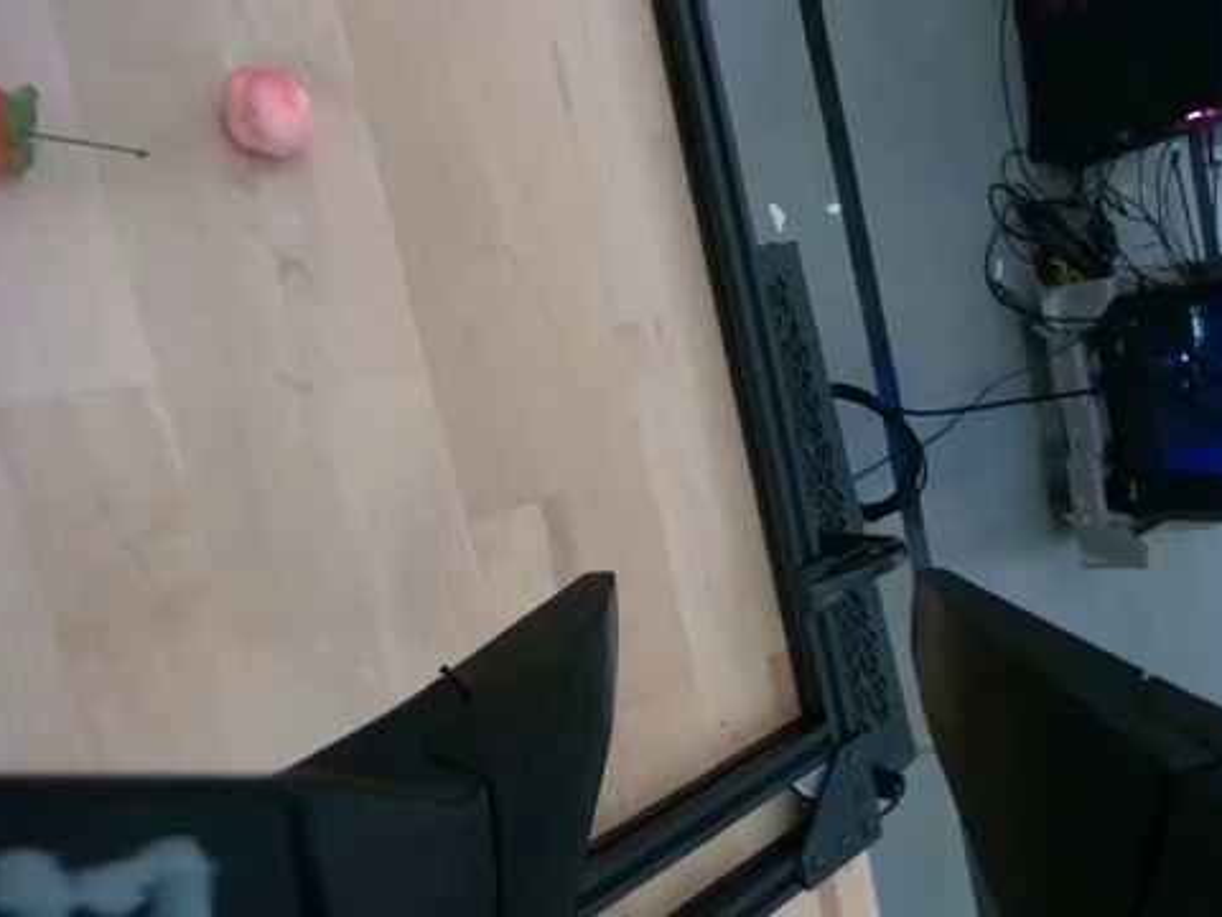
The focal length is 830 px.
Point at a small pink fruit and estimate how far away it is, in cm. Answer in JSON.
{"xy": [263, 103], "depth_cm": 28.4}
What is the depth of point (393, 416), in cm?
32.8
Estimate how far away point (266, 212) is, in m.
0.303
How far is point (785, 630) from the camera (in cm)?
44.2
